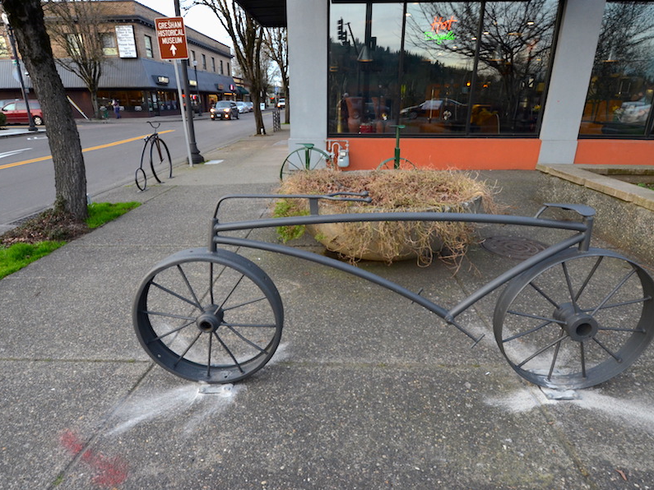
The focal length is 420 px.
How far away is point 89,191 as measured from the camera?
26.8 feet

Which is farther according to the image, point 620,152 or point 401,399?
point 620,152

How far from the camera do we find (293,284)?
379 centimetres

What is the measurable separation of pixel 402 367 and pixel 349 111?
22.8 feet

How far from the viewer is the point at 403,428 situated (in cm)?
215

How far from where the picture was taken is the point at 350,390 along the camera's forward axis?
7.98 ft

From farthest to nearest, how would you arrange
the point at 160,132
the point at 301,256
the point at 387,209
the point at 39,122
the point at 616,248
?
the point at 39,122
the point at 160,132
the point at 616,248
the point at 387,209
the point at 301,256

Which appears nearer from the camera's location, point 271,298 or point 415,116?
point 271,298

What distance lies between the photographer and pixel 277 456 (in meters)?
1.99

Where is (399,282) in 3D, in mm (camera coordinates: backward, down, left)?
(-3786, 341, -656)

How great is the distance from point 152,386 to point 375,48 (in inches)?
309

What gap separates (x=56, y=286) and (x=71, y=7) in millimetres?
39764

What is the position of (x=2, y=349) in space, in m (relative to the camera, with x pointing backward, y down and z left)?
(-2.83, 0.72, 2.24)

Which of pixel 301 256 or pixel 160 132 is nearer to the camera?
pixel 301 256

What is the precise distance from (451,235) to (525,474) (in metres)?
2.18

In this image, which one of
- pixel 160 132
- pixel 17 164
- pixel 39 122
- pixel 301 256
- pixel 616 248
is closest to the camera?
pixel 301 256

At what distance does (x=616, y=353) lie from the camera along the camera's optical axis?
8.55ft

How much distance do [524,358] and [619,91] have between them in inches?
339

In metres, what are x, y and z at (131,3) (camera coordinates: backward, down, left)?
(-35.69, -20.88, 16.95)

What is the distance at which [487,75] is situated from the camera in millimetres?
8575

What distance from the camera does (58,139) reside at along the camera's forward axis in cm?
516

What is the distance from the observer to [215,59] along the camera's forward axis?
183 ft

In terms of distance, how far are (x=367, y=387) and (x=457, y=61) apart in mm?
7995
